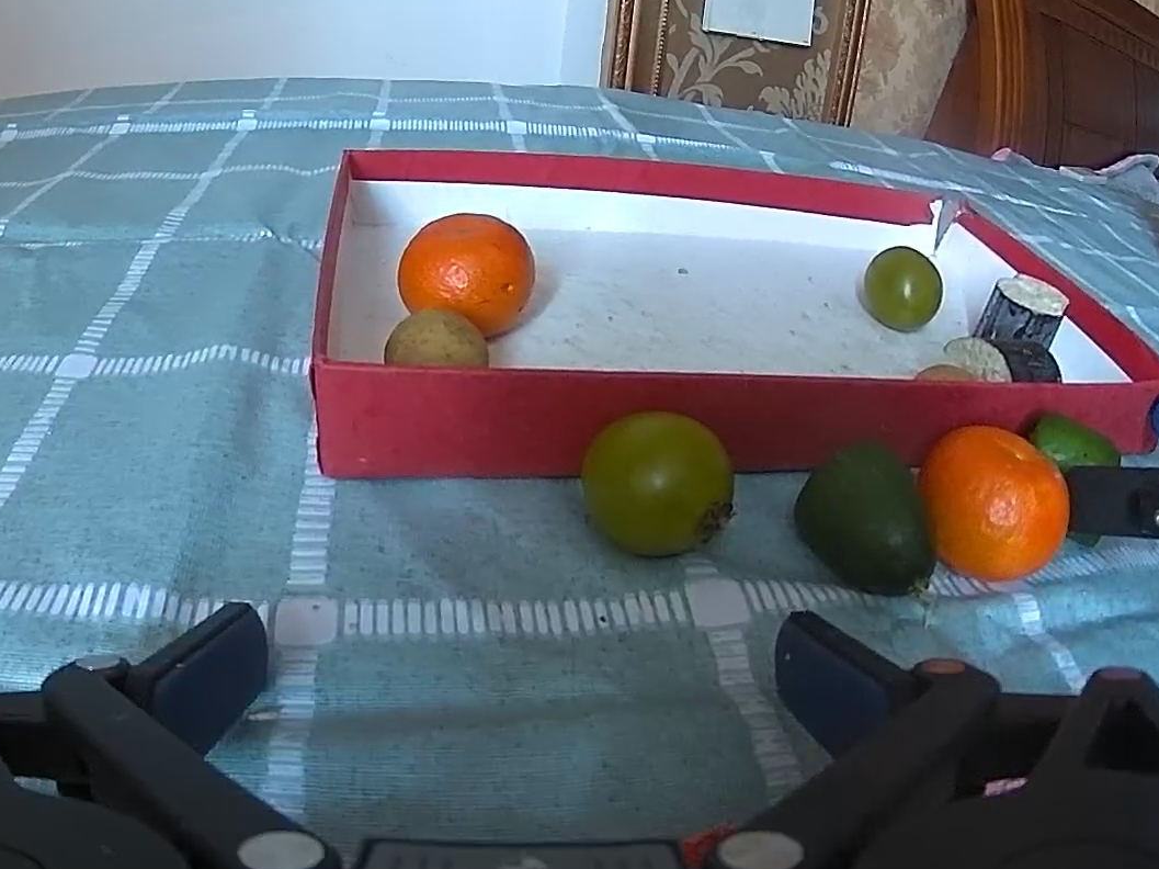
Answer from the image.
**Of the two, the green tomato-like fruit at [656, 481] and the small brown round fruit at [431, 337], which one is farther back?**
The small brown round fruit is farther.

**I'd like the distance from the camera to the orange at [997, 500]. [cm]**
The depth is 17.7 cm.

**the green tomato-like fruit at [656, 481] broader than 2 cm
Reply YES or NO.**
YES

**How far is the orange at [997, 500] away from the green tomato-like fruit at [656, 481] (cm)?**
Roughly 8.9 cm.

